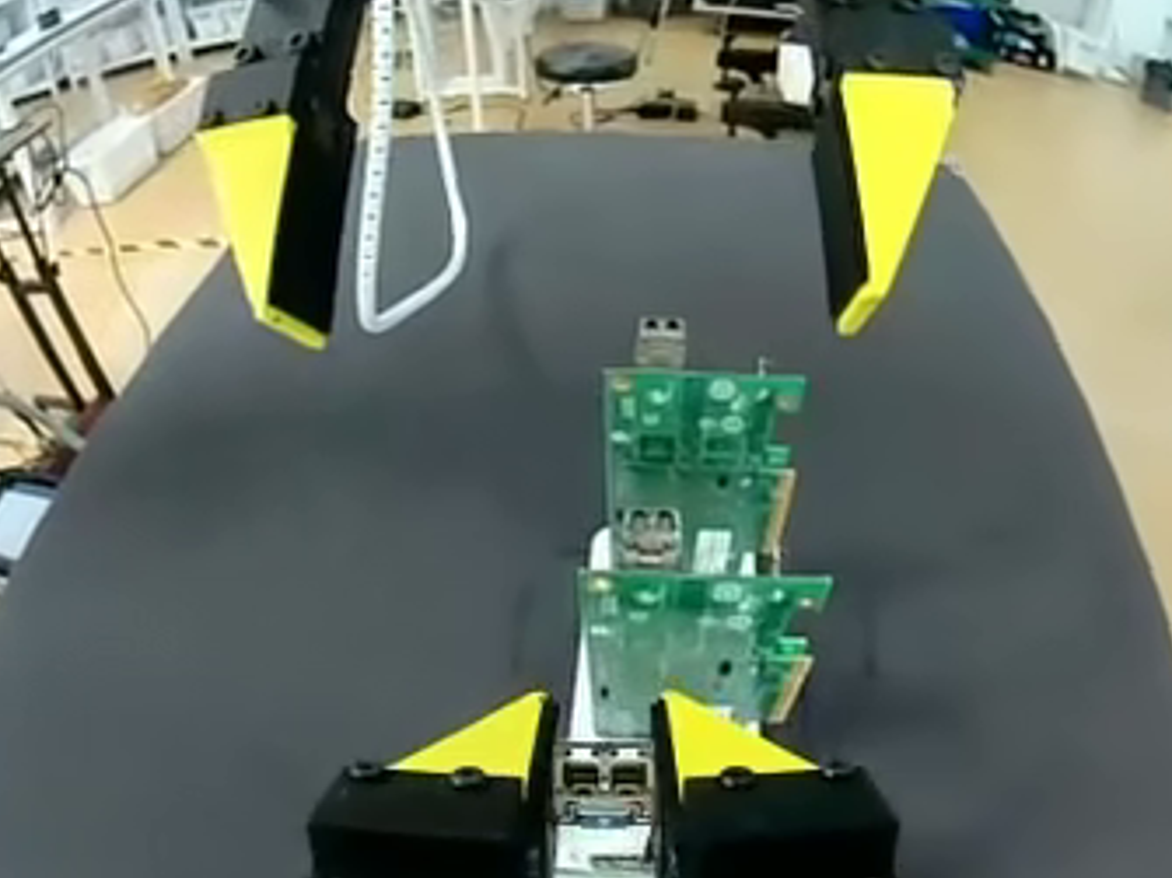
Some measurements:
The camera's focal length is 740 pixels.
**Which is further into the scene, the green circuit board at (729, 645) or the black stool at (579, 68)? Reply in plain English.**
Farther: the black stool

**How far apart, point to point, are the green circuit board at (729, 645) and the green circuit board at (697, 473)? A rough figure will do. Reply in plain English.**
I get 78 mm.

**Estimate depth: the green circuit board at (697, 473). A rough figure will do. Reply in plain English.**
It's roughly 269 mm from the lens.

